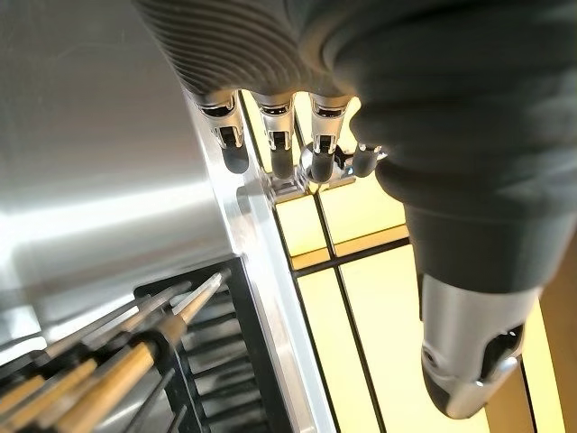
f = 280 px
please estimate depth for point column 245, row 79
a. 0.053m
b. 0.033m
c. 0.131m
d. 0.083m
d

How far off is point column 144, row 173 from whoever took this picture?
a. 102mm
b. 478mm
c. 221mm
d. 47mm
c

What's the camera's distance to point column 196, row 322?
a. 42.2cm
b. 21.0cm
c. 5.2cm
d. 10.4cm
b

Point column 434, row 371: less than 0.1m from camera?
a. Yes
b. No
a

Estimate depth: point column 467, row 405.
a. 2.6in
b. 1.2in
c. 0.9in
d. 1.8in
a

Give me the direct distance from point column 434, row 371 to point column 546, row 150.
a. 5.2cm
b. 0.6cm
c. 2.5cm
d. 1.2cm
a

